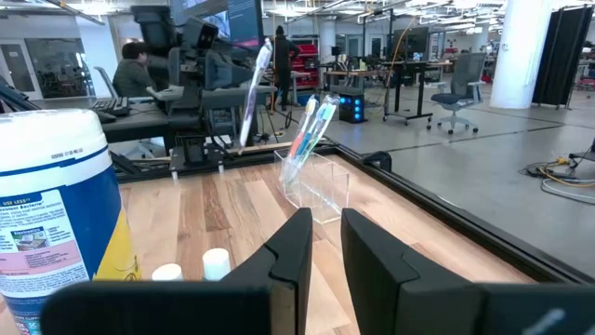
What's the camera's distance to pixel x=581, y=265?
approximately 1677 millimetres
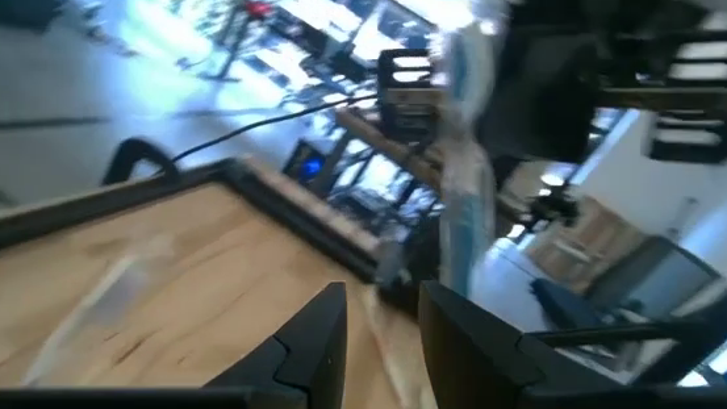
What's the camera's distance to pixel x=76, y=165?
approximately 2012 millimetres
